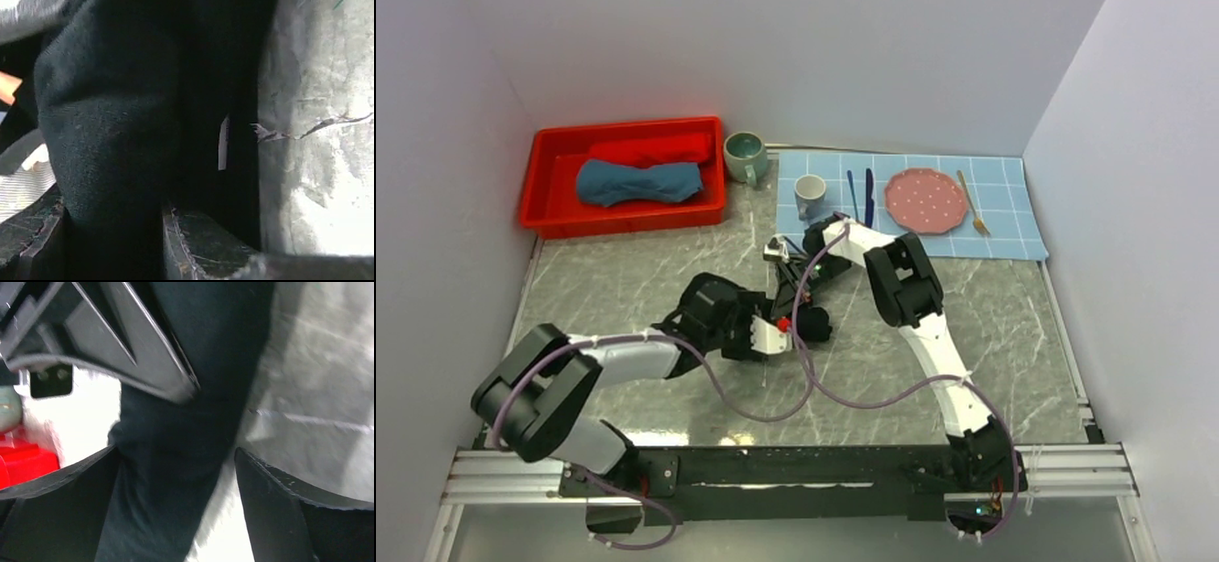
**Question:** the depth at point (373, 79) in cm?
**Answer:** 7.6

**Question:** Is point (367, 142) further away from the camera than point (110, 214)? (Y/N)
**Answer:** N

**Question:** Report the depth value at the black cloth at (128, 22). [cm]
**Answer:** 10.5

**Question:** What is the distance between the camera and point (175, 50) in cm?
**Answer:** 11.6

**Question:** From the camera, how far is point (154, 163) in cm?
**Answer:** 11.5

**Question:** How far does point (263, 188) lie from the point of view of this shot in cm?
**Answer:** 11.6

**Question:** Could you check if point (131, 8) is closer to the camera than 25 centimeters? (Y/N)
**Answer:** Y

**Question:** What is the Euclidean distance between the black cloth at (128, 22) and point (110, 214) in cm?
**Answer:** 4.9

